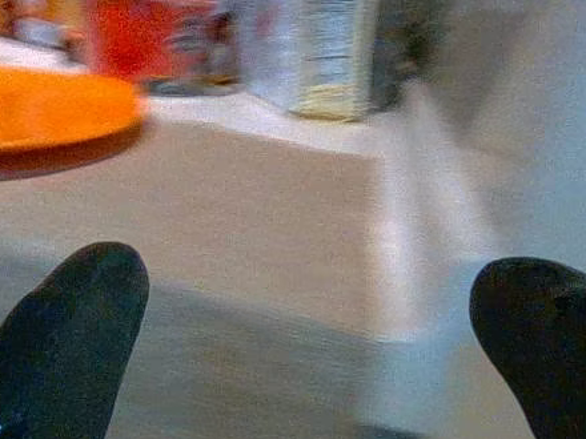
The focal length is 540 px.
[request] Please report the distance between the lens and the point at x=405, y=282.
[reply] about 18.7 cm
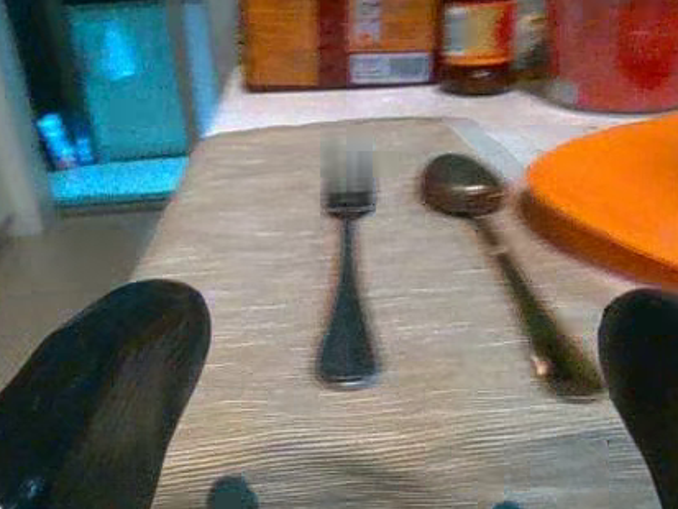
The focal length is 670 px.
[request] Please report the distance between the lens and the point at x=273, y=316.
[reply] about 22.7 cm
